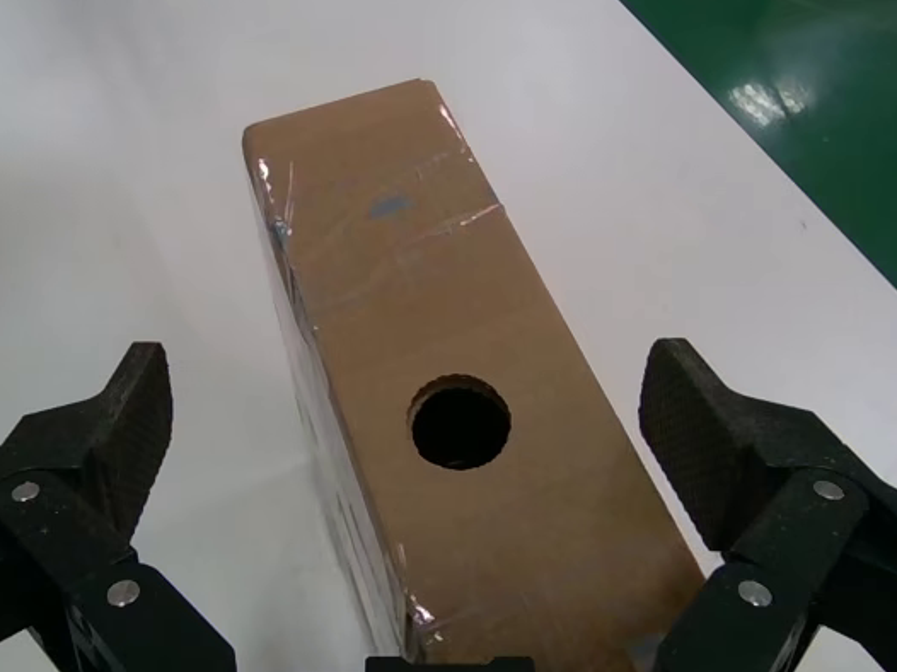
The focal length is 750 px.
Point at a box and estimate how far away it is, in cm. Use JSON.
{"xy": [435, 353], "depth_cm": 13.8}
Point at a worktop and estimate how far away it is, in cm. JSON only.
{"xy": [9, 168], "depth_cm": 50.0}
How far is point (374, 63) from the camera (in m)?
0.524
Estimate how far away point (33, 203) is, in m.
0.483
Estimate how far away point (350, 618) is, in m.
0.352
